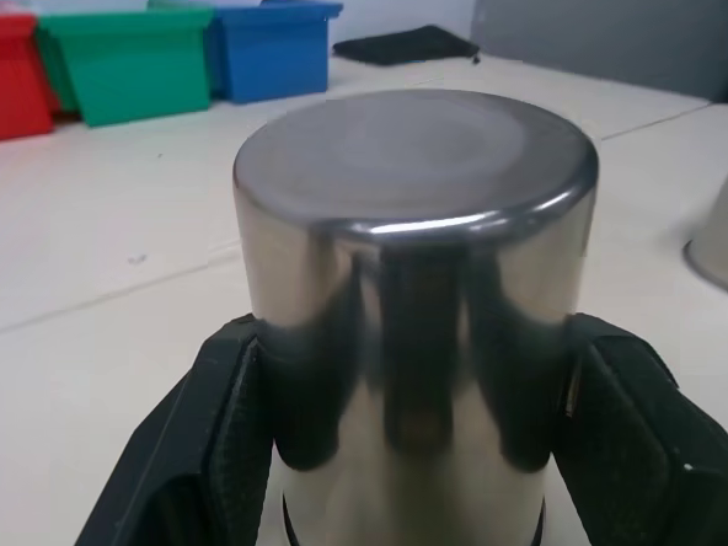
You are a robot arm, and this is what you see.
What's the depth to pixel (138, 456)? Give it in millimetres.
60 mm

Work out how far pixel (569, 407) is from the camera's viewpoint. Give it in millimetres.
77 mm

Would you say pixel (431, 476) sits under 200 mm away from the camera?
Yes

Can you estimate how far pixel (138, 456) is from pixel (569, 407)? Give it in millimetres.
63 mm

